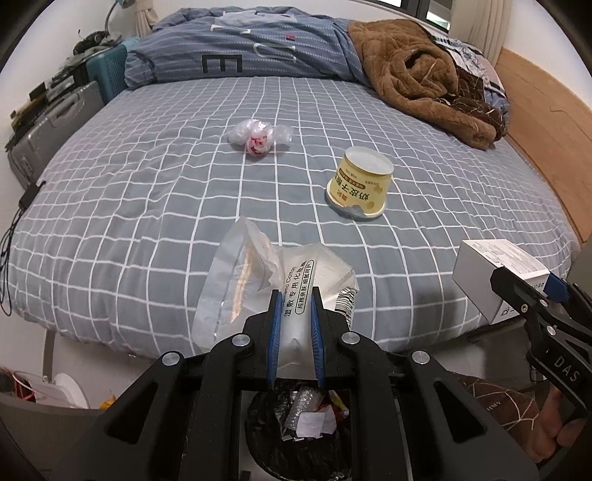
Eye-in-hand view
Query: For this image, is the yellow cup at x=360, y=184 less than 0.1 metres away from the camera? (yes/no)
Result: no
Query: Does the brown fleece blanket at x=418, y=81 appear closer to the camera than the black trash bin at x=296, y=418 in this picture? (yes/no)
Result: no
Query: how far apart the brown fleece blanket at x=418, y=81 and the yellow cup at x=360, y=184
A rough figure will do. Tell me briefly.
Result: It comes to 0.71 metres.
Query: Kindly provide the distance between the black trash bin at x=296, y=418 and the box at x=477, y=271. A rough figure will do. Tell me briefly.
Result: Approximately 0.56 metres.
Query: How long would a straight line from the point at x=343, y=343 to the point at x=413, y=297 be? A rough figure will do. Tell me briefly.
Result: Around 0.20 metres, point to point.
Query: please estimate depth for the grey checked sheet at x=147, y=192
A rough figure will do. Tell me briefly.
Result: Looks like 0.28 metres.
